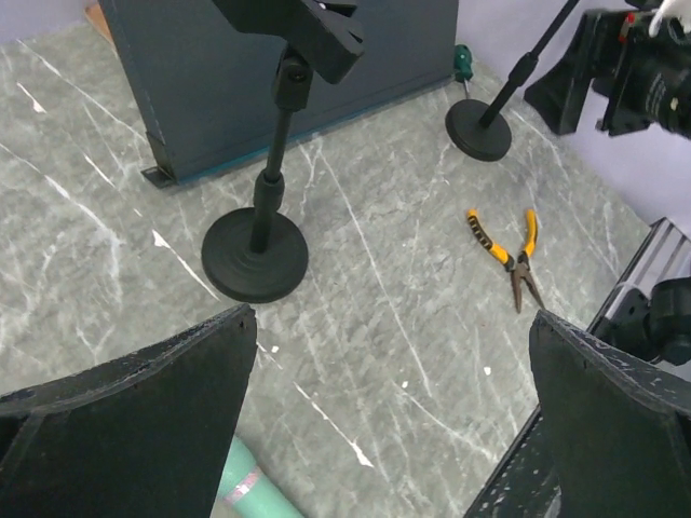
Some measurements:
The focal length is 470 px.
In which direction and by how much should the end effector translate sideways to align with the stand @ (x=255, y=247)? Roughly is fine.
Around 16 cm to the left.

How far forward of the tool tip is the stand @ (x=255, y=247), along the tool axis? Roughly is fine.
It's 23 cm.

